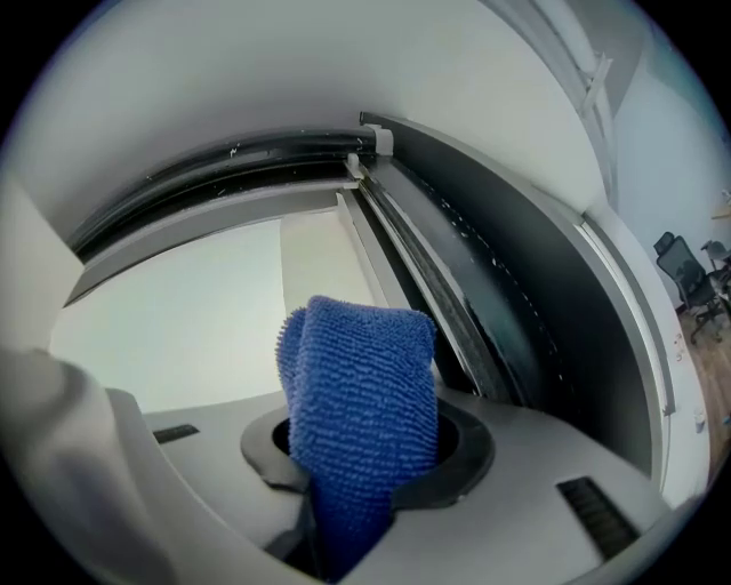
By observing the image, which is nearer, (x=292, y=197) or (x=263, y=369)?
(x=263, y=369)

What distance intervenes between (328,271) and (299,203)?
0.104 m

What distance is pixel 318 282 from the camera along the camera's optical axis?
6.28 inches

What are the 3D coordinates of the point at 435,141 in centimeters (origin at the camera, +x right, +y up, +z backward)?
(4.9, 10.7, -9.4)

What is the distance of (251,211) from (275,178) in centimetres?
9.9

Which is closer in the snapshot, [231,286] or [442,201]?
[442,201]

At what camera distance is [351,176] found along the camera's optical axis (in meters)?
0.125

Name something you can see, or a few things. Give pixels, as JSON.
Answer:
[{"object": "blue cloth", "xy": [363, 400]}]

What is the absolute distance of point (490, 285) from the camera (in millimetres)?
68

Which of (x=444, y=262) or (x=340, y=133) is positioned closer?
(x=444, y=262)

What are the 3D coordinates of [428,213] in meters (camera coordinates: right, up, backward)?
(0.036, 0.046, -0.092)

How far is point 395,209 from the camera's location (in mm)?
98

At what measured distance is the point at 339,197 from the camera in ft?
0.647

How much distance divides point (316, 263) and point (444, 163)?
14.0 centimetres

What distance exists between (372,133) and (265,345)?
198 millimetres

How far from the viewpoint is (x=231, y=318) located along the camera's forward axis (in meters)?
0.132

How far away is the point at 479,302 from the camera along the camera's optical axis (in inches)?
2.55

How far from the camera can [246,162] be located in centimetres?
9.7
